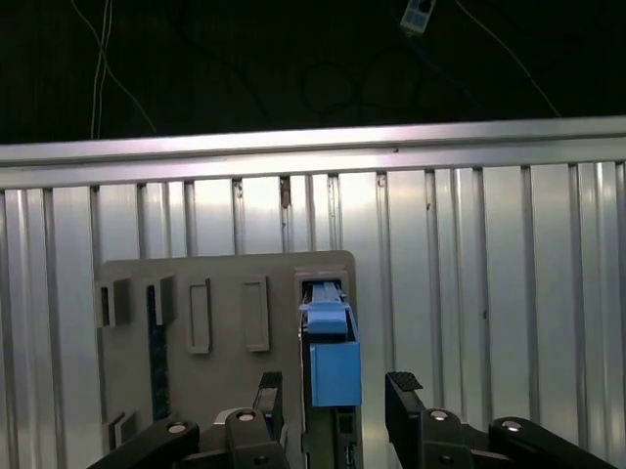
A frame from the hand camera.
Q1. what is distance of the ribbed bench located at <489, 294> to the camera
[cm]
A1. 32.4 cm

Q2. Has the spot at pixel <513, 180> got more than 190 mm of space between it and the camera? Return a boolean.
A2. true

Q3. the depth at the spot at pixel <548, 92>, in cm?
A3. 115.1 cm

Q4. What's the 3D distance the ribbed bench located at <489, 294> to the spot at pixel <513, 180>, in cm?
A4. 9.8 cm

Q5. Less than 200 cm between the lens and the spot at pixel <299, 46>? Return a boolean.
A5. true

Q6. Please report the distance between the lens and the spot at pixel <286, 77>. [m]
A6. 1.143 m

